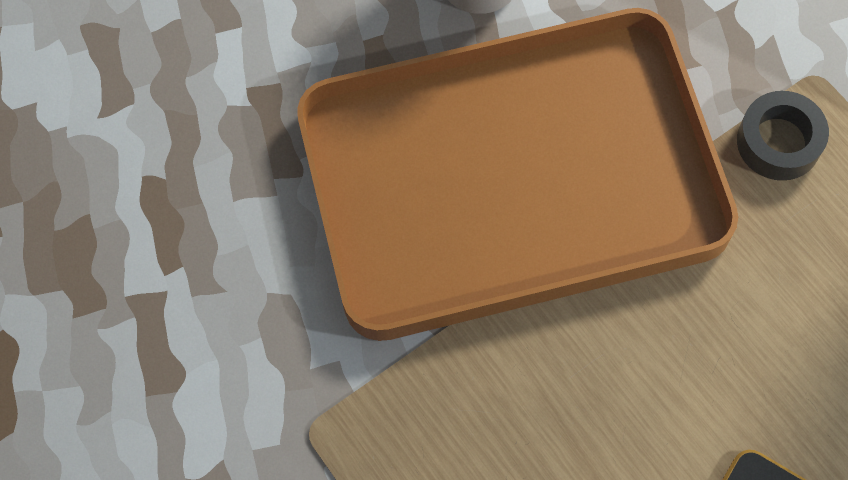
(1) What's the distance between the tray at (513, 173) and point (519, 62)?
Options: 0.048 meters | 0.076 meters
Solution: 0.076 meters
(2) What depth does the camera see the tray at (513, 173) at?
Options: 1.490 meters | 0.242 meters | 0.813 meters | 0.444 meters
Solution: 0.813 meters
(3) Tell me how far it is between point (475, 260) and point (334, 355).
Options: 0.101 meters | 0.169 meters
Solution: 0.101 meters
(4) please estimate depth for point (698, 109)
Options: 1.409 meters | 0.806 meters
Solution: 0.806 meters
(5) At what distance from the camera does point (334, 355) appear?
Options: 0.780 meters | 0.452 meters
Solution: 0.780 meters
